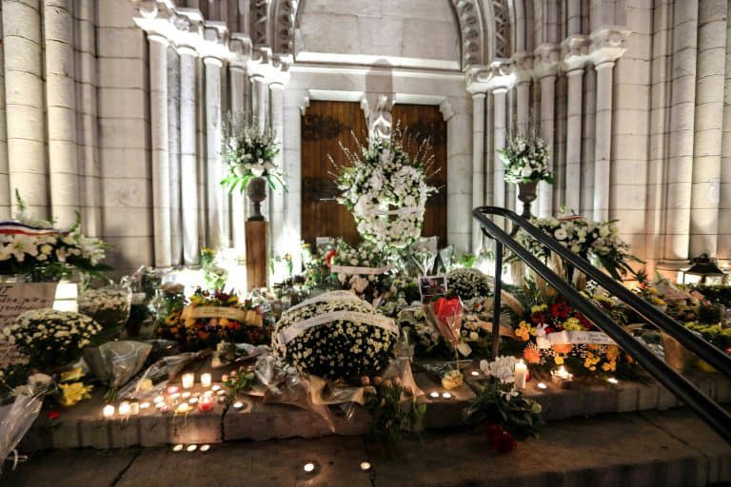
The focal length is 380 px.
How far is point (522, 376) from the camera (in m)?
2.277
